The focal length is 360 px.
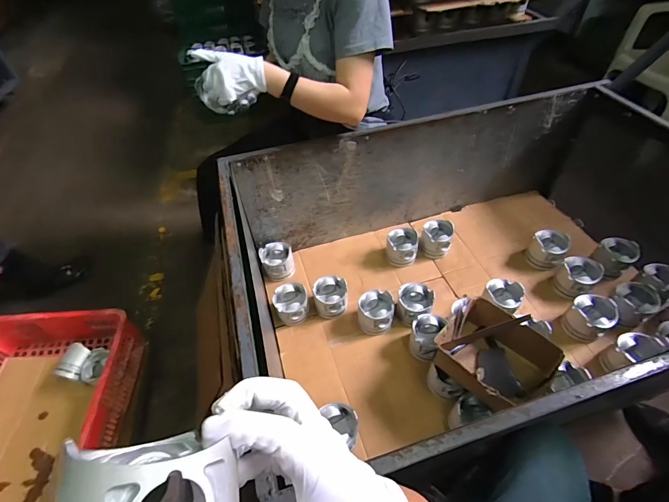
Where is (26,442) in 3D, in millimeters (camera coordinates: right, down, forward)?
(-818, 510, 946)

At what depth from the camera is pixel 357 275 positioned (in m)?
1.054

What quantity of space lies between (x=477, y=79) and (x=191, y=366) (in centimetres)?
165.7

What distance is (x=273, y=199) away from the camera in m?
0.972

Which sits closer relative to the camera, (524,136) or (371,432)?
(371,432)

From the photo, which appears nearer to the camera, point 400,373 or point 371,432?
point 371,432

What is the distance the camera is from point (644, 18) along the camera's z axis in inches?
58.78

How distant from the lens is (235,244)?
26.69 inches

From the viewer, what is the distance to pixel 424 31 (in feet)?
4.352

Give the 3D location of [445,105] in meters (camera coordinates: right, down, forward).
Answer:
(0.482, -0.635, 1.551)

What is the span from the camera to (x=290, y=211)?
1.026m

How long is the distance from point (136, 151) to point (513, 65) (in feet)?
7.084

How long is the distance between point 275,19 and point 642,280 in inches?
44.68

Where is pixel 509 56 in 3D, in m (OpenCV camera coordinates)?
(0.728, -0.806, 1.476)

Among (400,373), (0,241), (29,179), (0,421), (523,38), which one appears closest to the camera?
(400,373)

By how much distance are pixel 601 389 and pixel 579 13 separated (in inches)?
99.31

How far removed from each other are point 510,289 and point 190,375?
1.157 meters

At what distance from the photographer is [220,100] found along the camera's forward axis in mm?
783

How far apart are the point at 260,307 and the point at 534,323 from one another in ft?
2.219

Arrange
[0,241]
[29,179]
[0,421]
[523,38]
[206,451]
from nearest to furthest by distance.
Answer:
[206,451] → [0,421] → [0,241] → [523,38] → [29,179]

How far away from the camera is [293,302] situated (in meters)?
0.941

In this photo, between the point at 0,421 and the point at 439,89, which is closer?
the point at 0,421

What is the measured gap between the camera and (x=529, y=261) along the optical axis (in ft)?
3.329
